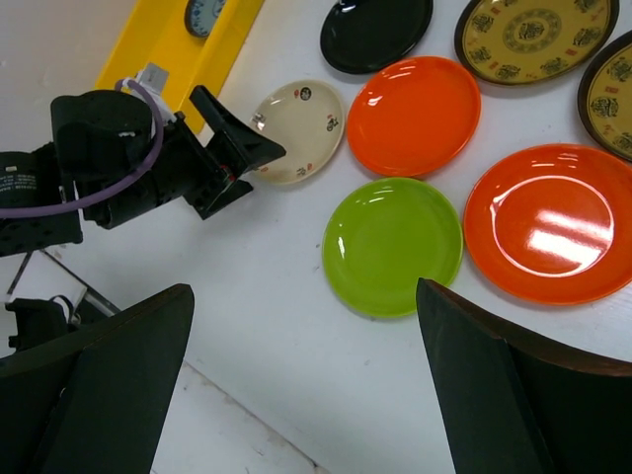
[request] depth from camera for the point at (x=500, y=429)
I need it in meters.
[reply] 0.082 meters
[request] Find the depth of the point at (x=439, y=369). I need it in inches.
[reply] 4.8 inches
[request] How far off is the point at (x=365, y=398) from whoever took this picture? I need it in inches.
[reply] 15.4 inches
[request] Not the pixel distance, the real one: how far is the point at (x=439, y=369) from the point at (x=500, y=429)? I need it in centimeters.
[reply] 4.1 centimeters
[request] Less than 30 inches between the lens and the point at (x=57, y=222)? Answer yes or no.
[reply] yes
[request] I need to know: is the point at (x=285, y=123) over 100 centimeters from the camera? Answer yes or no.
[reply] no
